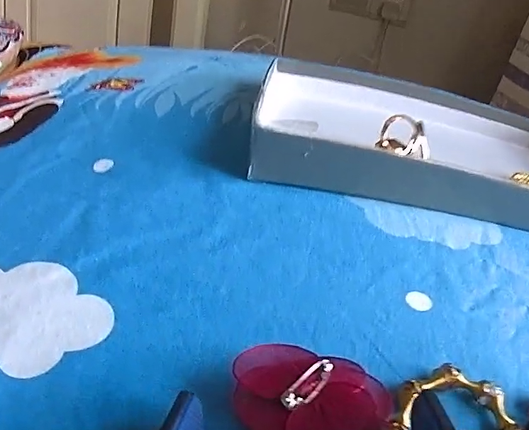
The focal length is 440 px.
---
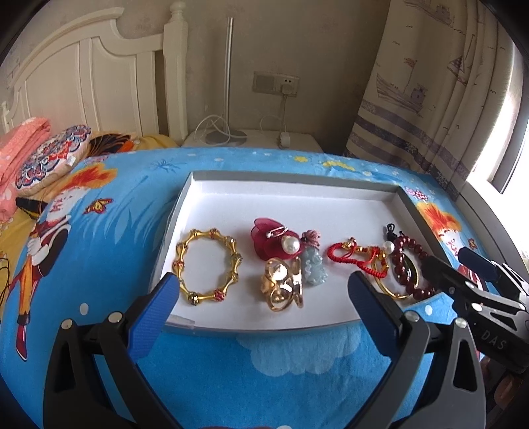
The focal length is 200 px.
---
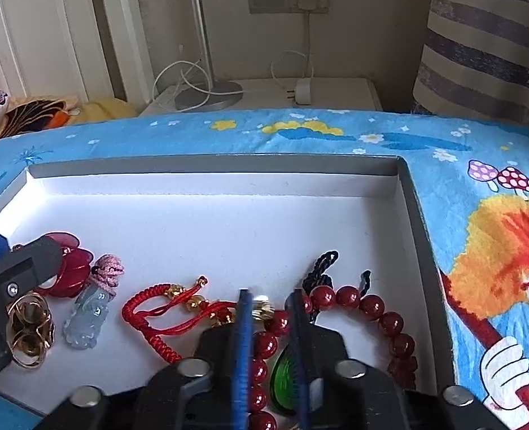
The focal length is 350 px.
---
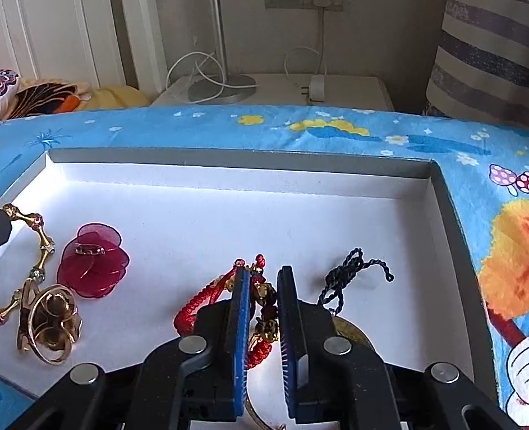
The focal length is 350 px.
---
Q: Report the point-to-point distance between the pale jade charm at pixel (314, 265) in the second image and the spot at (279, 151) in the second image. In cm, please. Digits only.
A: 22.9
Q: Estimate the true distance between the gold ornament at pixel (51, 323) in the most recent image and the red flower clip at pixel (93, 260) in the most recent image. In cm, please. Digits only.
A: 4.2
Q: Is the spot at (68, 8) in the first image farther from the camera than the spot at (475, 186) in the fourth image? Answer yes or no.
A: Yes.
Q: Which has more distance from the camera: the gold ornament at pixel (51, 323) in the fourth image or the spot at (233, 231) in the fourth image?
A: spot at (233, 231) in the fourth image
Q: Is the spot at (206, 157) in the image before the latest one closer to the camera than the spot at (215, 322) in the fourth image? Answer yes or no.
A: No.
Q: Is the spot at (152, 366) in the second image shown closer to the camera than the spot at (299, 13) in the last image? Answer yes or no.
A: Yes.
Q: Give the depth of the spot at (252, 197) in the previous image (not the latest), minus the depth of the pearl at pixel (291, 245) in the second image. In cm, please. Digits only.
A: 7.0
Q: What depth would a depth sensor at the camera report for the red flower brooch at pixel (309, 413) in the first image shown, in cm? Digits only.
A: 11.6
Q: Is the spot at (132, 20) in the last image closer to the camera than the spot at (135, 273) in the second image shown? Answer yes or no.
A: No.
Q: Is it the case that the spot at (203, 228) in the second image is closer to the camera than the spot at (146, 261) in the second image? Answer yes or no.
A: No.
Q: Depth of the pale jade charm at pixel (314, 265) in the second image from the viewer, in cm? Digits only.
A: 17.1
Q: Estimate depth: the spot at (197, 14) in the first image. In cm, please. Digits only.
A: 87.8
